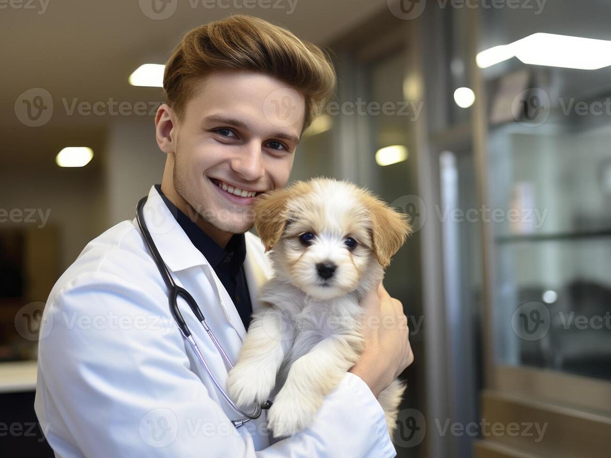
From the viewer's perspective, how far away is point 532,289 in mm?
3186

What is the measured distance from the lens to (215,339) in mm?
1408

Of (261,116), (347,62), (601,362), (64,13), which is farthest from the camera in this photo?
(347,62)

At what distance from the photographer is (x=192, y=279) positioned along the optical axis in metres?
1.46

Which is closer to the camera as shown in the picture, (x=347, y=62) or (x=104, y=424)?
(x=104, y=424)

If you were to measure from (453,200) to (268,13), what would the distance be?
2.15m

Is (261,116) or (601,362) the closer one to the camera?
(261,116)

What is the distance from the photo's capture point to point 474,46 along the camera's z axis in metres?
3.38

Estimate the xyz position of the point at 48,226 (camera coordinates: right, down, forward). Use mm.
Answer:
(-2756, -23, 5972)

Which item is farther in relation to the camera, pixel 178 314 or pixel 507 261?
pixel 507 261

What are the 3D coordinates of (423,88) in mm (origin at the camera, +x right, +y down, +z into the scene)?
(921, -1093, 4286)

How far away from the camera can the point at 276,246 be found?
1.57 meters

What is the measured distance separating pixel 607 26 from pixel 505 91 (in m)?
0.65

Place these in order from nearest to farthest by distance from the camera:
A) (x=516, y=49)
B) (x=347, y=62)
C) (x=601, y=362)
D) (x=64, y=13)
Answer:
(x=601, y=362), (x=516, y=49), (x=64, y=13), (x=347, y=62)

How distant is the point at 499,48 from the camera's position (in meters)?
3.34

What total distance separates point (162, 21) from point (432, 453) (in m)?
4.06

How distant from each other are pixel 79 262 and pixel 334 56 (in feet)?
14.1

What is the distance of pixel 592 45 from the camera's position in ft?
9.31

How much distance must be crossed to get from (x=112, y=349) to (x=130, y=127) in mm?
5430

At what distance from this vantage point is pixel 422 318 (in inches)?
171

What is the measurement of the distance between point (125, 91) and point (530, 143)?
4132 mm

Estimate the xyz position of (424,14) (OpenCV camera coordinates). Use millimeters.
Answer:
(929, -1679, 4305)

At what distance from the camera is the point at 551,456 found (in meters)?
2.82
